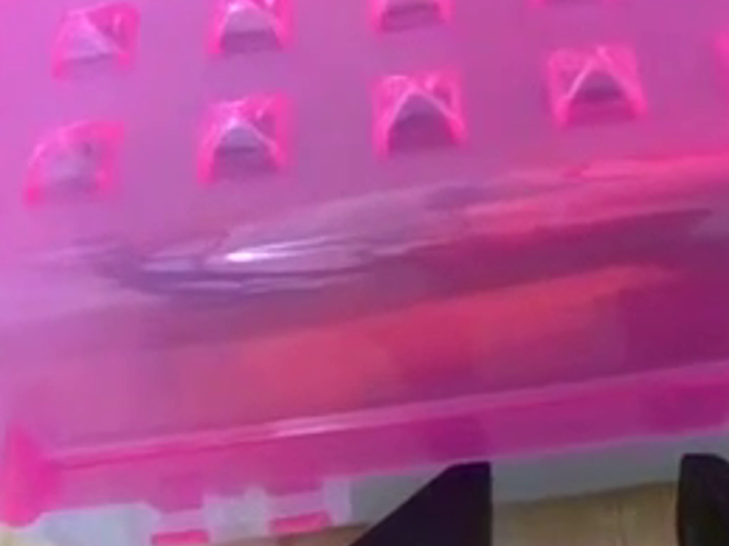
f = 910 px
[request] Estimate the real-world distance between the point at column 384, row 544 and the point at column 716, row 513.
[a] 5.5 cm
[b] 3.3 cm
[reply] b
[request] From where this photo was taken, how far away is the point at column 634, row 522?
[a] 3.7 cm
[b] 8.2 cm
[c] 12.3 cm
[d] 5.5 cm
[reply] c
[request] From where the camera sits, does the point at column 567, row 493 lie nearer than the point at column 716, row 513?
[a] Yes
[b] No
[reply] b
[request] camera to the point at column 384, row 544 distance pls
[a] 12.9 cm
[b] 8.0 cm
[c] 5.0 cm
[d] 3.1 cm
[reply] b
